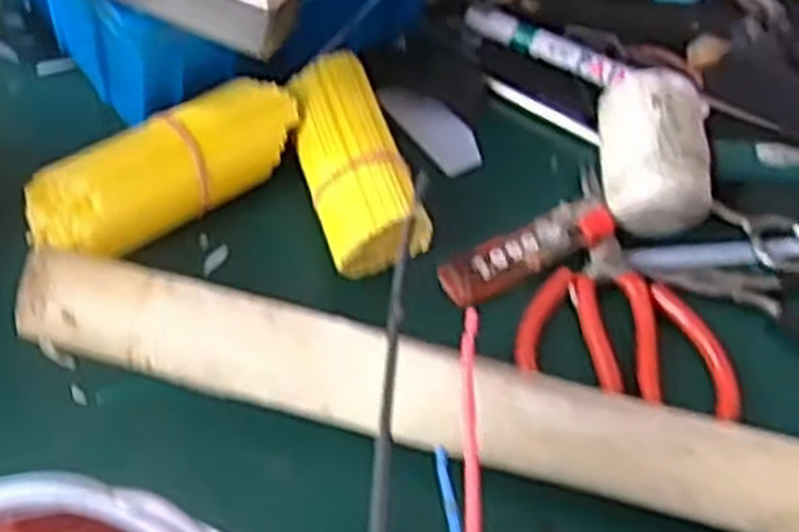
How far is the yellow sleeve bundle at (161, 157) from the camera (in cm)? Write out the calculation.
Opposite edges: (28, 237), (298, 111)
Physical size ≈ 14.0 cm
Size in the image = √((298 − 28)² + (237 − 111)²) = 298 px
Focal length ≈ 980 px
Depth = focal length × physical size ÷ size in the image = 980 × 14.0 ÷ 298 = 46.0 cm
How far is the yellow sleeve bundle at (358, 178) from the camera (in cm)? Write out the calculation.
Opposite edges: (316, 60), (390, 268)
Physical size ≈ 10.6 cm
Size in the image = √((390 − 316)² + (268 − 60)²) = 221 px
Depth = focal length × physical size ÷ size in the image = 980 × 10.6 ÷ 221 = 47.0 cm
